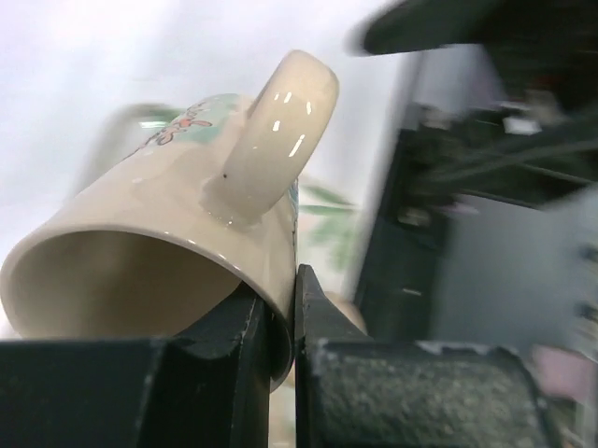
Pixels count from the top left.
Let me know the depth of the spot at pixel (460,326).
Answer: About 52.0 cm from the camera.
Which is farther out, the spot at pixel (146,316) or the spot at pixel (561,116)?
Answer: The spot at pixel (561,116) lies farther out.
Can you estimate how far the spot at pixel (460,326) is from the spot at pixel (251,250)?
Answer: ~50.2 cm
